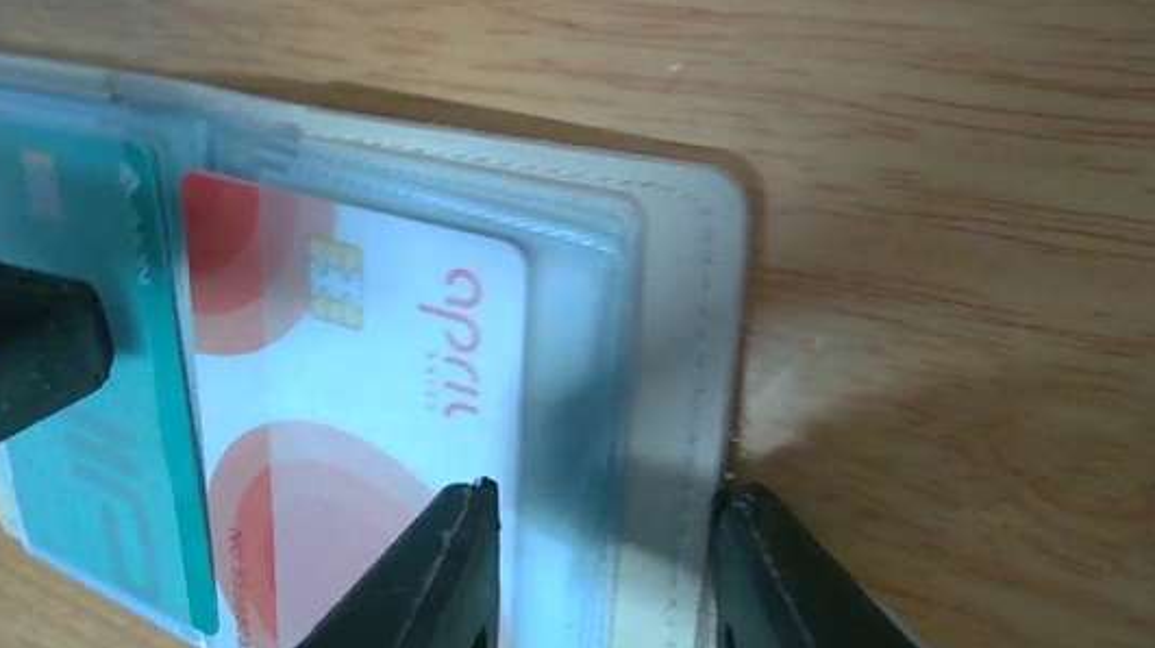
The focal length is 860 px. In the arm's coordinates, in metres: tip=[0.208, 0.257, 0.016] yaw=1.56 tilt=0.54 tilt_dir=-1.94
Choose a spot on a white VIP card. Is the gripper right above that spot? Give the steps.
White VIP card: at (357, 335)
Spot straight below the gripper: (621, 513)
Offset right in the image: about -0.037 m
Offset up in the image: about 0.015 m
Image right, in the arm's axes = (cos(yaw), sin(yaw)) = (cos(1.56), sin(1.56)) = (0.011, 1.000)
Image up, in the arm's axes = (-sin(yaw), cos(yaw)) = (-1.000, 0.011)
Move = offset right * image right + offset up * image up = -0.037 * (0.011, 1.000) + 0.015 * (-1.000, 0.011) = (-0.015, -0.037) m
Target = tip + move = (0.208, 0.257) + (-0.015, -0.037) = (0.193, 0.220) m
Length of the move = sqrt((-0.015)^2 + (-0.037)^2) = 0.040 m
Lined up (within 0.02 m)? 0.040 >= 0.02, so no
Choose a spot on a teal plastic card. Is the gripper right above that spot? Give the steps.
Teal plastic card: at (53, 194)
Spot straight below the gripper: (621, 513)
Offset right in the image: about -0.099 m
Offset up in the image: about 0.027 m
Image right, in the arm's axes = (cos(yaw), sin(yaw)) = (cos(1.56), sin(1.56)) = (0.011, 1.000)
Image up, in the arm's axes = (-sin(yaw), cos(yaw)) = (-1.000, 0.011)
Move = offset right * image right + offset up * image up = -0.099 * (0.011, 1.000) + 0.027 * (-1.000, 0.011) = (-0.028, -0.099) m
Target = tip + move = (0.208, 0.257) + (-0.028, -0.099) = (0.180, 0.158) m
Length of the move = sqrt((-0.028)^2 + (-0.099)^2) = 0.103 m
Lined up (within 0.02 m)? 0.103 >= 0.02, so no
